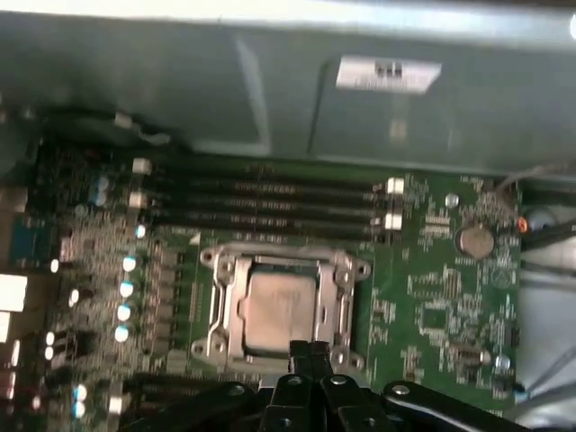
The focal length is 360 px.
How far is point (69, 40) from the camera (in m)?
0.110
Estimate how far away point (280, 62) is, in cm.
11.1
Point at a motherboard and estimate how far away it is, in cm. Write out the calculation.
Position in the image: (194, 263)
Edge pixels: (59, 285), (517, 285)
Apparent size = 517 − 59 = 458 px
Actual size ≈ 28.0 cm
Depth = focal length × actual size ÷ apparent size = 360 × 28.0 ÷ 458 = 22.0 cm
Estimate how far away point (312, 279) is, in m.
0.208
